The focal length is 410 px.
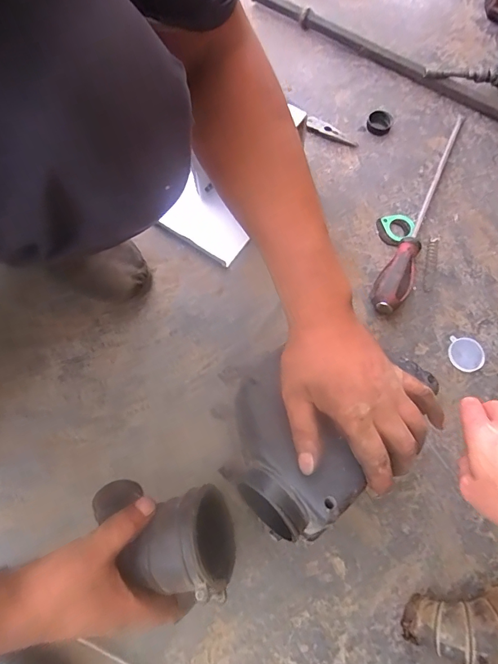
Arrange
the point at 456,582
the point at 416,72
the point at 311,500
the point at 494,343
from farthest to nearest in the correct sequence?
the point at 416,72
the point at 494,343
the point at 456,582
the point at 311,500

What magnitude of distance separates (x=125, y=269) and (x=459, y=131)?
1.900 feet

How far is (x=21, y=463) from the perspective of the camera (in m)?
0.506

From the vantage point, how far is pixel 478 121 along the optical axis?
67.9 centimetres

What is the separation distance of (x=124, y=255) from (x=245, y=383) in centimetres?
28.9

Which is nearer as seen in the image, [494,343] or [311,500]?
[311,500]

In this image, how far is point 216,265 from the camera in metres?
0.592

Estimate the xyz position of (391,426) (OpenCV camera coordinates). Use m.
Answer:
(0.118, 0.079, 0.339)

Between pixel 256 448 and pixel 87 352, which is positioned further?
pixel 87 352

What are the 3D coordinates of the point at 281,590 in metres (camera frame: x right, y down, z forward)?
(0.036, 0.289, 0.459)

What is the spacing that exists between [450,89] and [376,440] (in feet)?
2.143

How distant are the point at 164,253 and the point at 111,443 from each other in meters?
0.270

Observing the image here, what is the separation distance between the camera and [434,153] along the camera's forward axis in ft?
2.167

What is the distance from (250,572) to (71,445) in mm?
263

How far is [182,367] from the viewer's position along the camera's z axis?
543 millimetres

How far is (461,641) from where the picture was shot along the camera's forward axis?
1.290 feet

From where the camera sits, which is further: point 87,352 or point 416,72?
point 416,72

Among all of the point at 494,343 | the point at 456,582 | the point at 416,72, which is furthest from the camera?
the point at 416,72

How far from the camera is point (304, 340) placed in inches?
13.77

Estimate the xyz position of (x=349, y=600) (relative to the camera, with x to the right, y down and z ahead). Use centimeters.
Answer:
(11.2, 29.8, 45.5)

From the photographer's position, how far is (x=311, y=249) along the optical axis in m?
0.355

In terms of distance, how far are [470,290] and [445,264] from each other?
0.050m

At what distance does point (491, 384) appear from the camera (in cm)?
53.4
